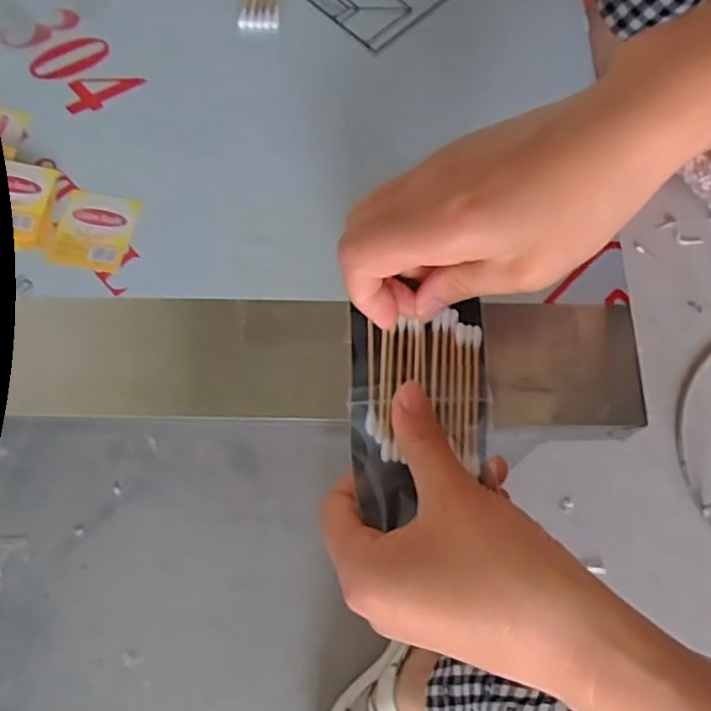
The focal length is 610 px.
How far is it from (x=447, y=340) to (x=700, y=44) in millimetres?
145

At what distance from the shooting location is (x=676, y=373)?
770 millimetres

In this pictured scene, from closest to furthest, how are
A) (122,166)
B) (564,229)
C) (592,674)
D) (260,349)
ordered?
(592,674) < (564,229) < (260,349) < (122,166)

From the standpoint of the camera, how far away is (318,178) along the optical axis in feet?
1.089

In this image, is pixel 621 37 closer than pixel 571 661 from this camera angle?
No

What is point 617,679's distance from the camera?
0.184 meters

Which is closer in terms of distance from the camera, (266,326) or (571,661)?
(571,661)

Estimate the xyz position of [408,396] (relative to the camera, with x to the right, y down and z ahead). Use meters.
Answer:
(0.023, 0.018, 0.265)

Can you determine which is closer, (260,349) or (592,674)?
(592,674)

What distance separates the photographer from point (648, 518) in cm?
69.9

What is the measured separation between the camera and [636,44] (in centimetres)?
22.3

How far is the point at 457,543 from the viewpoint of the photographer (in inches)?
8.56

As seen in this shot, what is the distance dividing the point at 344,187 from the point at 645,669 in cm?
25.4

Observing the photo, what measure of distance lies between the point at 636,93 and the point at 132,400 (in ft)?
0.791

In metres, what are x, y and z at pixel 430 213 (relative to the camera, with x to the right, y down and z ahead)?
(0.027, -0.051, 0.223)

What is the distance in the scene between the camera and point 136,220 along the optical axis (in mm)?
317

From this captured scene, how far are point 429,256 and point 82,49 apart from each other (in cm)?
27.1

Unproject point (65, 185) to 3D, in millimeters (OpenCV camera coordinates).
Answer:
(-154, -90, 325)

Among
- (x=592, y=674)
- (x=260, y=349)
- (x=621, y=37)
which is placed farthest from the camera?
(x=621, y=37)

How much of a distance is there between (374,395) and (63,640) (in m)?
0.580

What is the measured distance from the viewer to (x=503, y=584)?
0.205 m

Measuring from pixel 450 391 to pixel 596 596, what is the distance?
0.104 meters

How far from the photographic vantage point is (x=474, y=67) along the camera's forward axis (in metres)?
0.372
